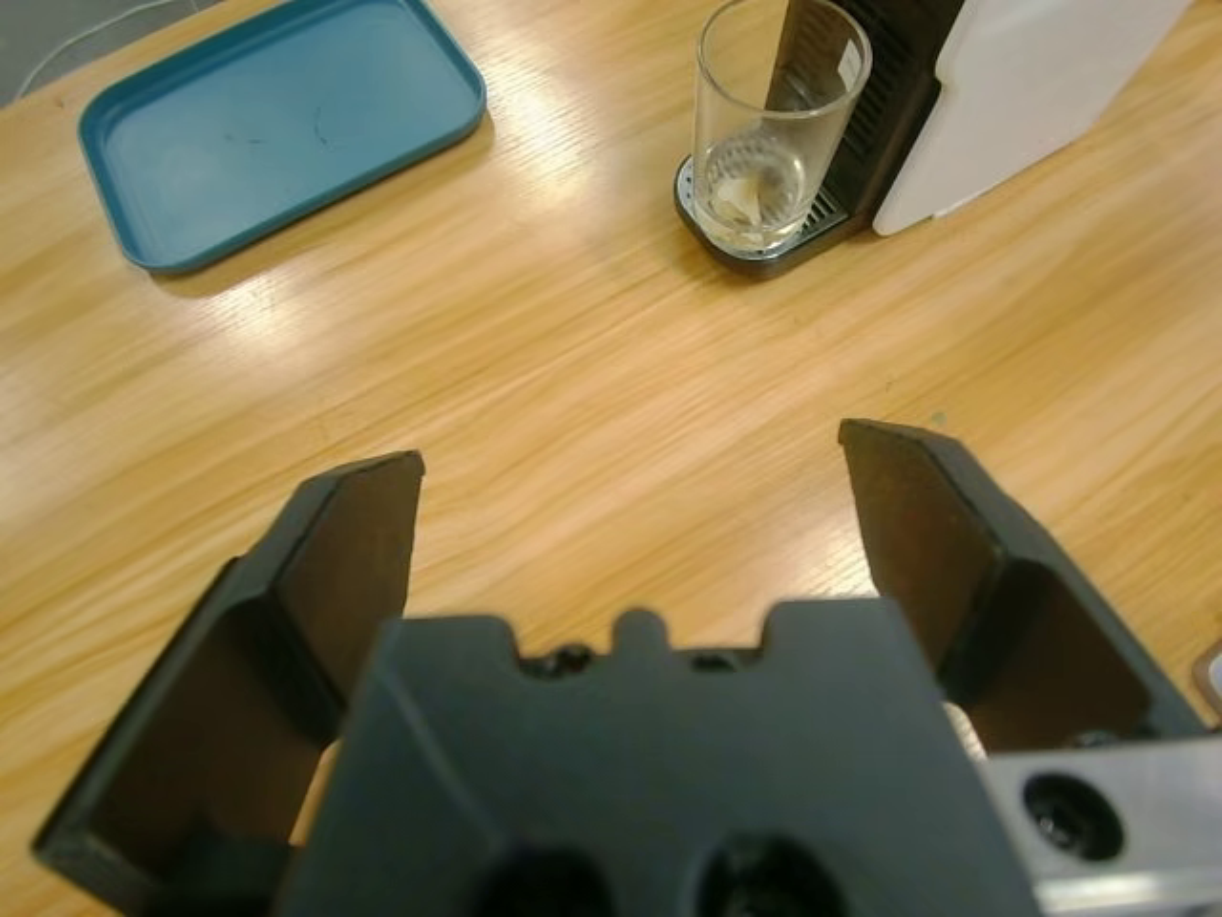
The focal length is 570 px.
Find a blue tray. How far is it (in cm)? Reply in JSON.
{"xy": [264, 123], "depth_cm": 35.8}
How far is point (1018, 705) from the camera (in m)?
0.077
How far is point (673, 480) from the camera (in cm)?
29.7
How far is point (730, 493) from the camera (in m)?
0.295
